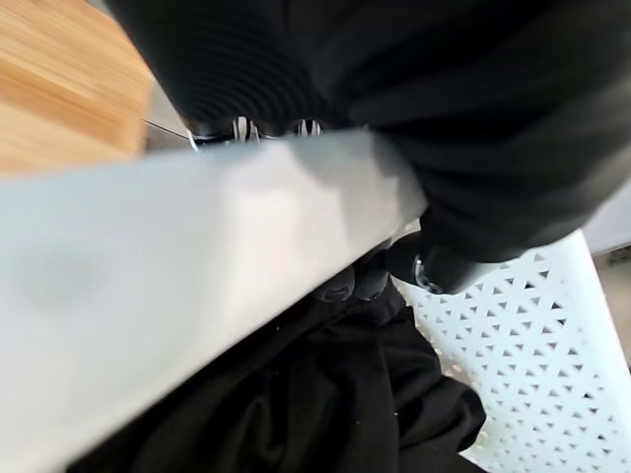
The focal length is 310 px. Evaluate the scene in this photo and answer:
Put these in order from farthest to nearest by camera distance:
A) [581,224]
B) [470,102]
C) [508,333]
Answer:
[508,333] → [581,224] → [470,102]

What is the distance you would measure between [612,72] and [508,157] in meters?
0.02

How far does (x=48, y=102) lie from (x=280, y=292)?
1.194 ft

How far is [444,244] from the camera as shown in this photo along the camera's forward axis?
0.278 ft

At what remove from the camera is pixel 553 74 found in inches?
1.61

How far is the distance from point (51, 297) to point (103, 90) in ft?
1.27

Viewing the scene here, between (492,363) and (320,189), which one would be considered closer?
(320,189)

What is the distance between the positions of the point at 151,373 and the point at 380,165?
64 millimetres

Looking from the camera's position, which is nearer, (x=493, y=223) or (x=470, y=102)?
(x=470, y=102)

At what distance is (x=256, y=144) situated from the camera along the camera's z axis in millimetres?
59

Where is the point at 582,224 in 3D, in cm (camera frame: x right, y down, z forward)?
(5.8, -0.7, 6.9)

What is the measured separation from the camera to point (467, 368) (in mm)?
233

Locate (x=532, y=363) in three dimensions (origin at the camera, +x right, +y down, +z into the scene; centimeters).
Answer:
(13.6, 7.0, 19.9)

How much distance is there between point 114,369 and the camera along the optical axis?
4.7 centimetres

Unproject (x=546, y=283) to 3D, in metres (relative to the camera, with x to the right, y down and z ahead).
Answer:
(0.124, 0.016, 0.171)

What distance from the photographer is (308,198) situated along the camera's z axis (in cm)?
6.4

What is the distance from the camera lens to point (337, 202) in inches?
2.69

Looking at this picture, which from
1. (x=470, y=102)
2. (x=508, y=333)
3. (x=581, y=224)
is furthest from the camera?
(x=508, y=333)

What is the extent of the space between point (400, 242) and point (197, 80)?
81mm

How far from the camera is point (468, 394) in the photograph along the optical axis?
8.50 inches

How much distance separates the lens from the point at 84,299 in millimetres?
44

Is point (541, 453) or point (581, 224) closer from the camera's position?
point (581, 224)
